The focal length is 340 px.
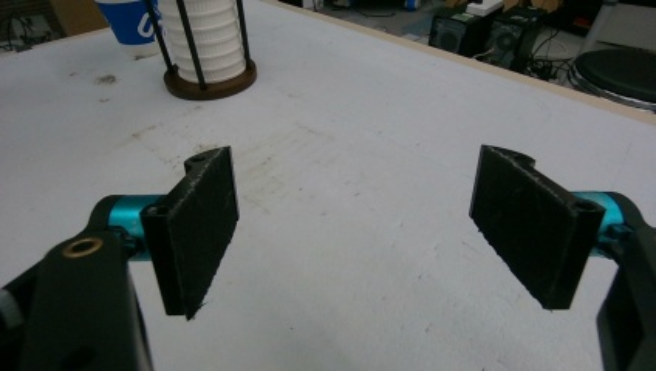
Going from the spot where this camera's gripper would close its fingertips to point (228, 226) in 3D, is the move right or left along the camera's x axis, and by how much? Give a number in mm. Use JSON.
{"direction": "left", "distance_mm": 43}

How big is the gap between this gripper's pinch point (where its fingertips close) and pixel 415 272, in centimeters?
11.9

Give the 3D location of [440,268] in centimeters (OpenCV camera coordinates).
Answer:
(7.2, 5.2, 21.4)

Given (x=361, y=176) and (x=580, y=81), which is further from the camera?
(x=580, y=81)

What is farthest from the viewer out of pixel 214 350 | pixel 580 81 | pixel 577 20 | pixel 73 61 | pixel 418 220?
pixel 577 20

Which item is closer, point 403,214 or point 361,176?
point 403,214

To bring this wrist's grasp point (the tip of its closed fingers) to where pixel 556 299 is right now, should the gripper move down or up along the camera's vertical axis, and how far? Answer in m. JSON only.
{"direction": "down", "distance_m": 0.018}

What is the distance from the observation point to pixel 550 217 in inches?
3.05

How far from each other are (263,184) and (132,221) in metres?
0.189

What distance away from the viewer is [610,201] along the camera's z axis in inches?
3.24

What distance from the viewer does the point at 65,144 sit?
0.312 meters

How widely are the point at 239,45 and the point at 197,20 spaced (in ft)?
0.179

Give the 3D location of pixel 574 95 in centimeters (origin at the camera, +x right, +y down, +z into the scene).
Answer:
(27.9, -10.3, 37.5)

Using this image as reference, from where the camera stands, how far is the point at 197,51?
1.144 ft

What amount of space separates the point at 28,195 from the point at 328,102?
0.276 metres

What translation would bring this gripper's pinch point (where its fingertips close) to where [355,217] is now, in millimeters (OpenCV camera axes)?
(11, 15, 133)

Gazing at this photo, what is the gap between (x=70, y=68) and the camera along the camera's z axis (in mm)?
432

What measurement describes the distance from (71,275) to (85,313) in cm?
1.2

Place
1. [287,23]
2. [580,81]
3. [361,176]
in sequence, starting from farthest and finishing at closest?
[580,81]
[287,23]
[361,176]

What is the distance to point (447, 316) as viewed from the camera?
191 mm

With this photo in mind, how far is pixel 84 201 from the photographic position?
0.258m

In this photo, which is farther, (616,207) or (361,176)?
(361,176)

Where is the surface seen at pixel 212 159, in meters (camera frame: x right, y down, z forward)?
(-0.035, -0.008, 0.103)

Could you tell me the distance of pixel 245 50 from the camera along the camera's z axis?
388 mm

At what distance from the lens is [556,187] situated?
0.081 metres

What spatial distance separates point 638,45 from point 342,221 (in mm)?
1795

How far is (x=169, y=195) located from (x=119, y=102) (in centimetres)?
35.6
